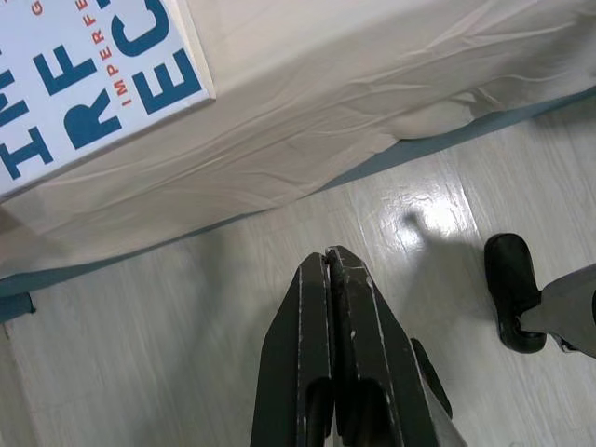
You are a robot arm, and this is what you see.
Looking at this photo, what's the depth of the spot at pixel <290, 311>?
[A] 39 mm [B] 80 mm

B

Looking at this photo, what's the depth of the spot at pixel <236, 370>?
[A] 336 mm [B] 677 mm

B

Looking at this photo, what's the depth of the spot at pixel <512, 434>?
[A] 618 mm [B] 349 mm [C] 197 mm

A

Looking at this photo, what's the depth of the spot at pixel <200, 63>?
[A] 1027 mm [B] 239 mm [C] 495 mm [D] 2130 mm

B

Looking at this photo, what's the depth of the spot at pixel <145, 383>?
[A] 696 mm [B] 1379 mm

A

